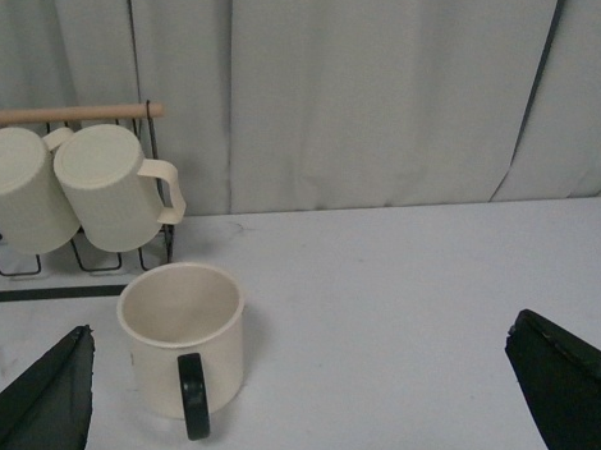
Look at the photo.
How far is the cup at (180, 310) in front of your fingers, counting only the gripper's forward direction (centimetres)?
Answer:
26.3
Sideways, where's the cup at (180, 310) compared to the fingertips (centimetres)?
Answer:
left by 6.0
